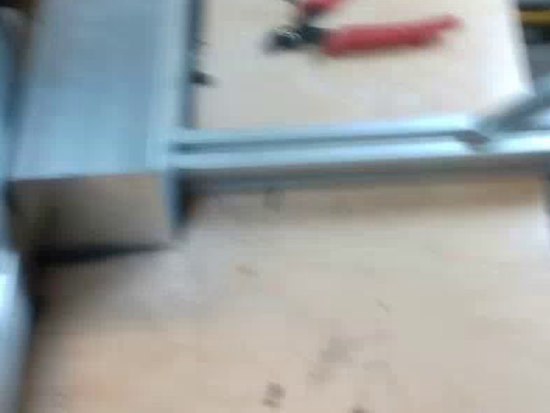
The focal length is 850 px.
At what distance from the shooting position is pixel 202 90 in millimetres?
586

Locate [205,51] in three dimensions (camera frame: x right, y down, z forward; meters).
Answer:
(-0.049, -0.110, 0.606)

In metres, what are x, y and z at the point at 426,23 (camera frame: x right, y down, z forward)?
(0.105, -0.128, 0.593)

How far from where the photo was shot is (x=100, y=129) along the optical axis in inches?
18.48

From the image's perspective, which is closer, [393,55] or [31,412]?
[31,412]

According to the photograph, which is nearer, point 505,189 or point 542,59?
point 505,189

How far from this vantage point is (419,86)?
1.890 feet

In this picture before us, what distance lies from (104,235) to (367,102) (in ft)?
0.64

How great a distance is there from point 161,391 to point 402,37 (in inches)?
11.46

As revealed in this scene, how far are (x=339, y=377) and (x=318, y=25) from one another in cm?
26.5

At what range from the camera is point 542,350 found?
469 millimetres

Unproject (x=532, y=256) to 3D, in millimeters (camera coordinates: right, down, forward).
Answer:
(152, 30, 501)

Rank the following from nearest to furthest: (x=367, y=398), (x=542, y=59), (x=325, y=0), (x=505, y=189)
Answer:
1. (x=367, y=398)
2. (x=505, y=189)
3. (x=325, y=0)
4. (x=542, y=59)

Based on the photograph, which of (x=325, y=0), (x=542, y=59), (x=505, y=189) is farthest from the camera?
(x=542, y=59)

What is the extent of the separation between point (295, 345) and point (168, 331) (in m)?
0.07

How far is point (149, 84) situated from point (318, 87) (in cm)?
13.9

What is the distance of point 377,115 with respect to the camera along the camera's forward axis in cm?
56.5

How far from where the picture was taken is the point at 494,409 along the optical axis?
45.3cm

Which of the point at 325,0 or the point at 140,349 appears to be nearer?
the point at 140,349

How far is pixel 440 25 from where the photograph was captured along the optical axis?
23.34 inches

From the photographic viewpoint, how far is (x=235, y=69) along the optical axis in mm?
595

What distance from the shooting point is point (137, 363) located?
0.48 meters

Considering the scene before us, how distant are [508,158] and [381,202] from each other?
81 mm
